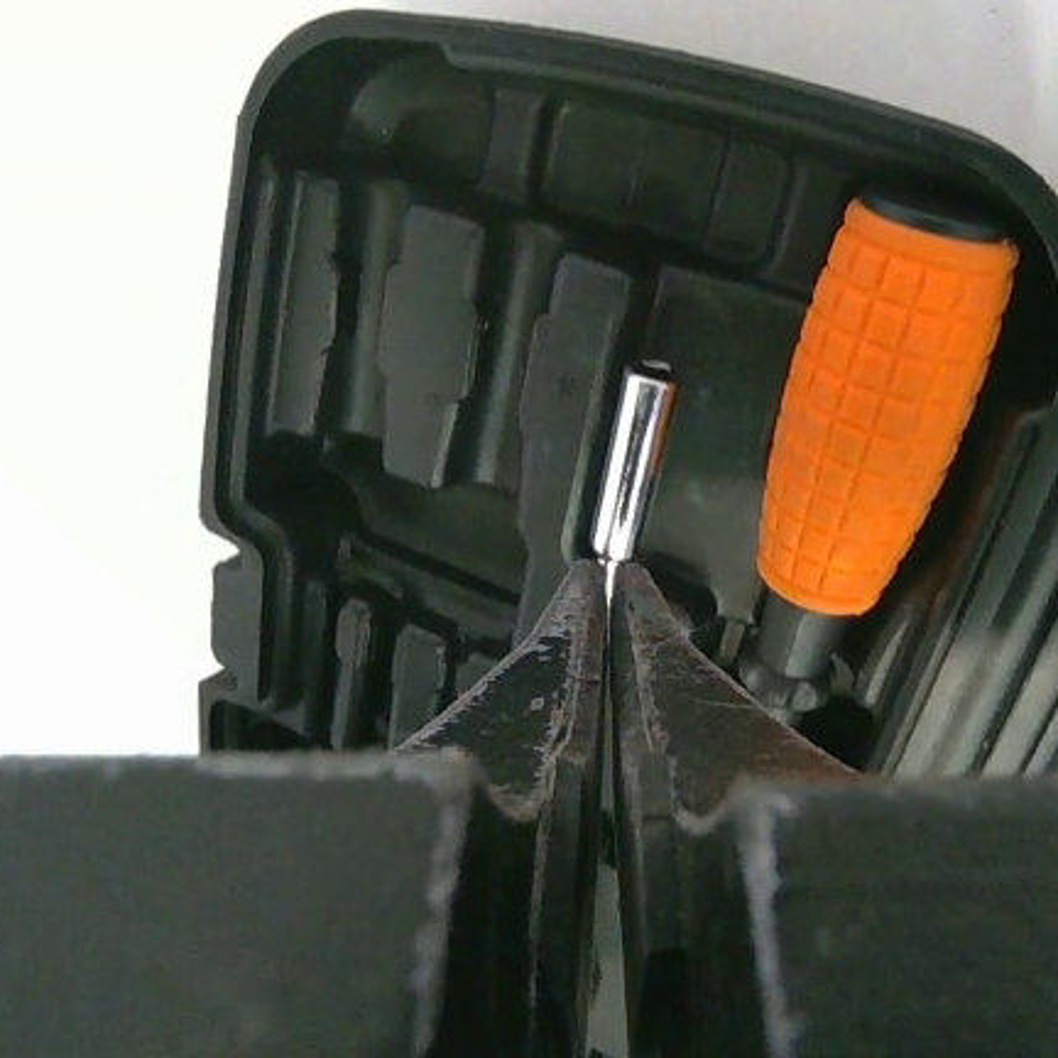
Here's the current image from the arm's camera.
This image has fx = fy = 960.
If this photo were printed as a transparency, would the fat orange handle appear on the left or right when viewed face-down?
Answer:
Left
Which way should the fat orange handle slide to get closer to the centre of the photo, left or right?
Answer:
Left
